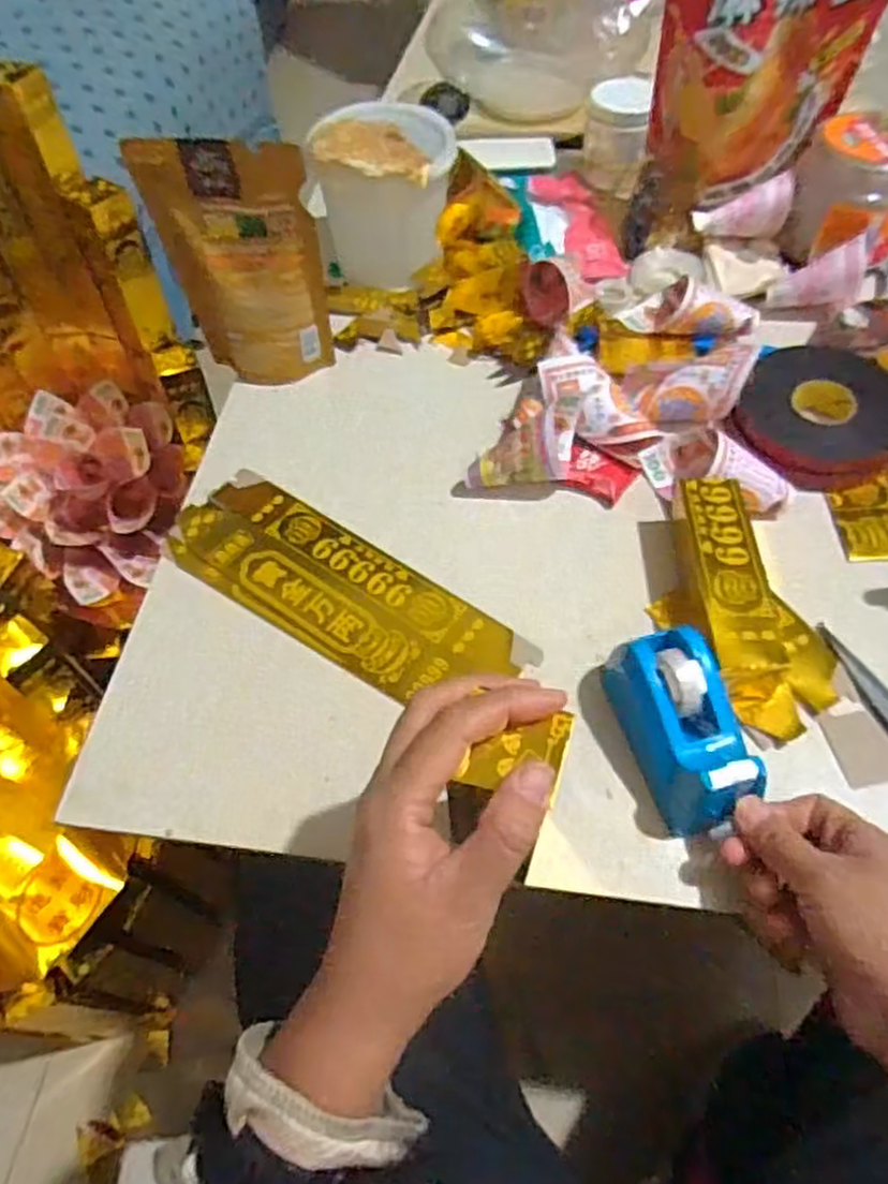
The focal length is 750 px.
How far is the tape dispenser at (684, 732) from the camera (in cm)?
43.1
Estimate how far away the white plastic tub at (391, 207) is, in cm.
67.6
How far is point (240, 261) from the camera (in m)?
0.560
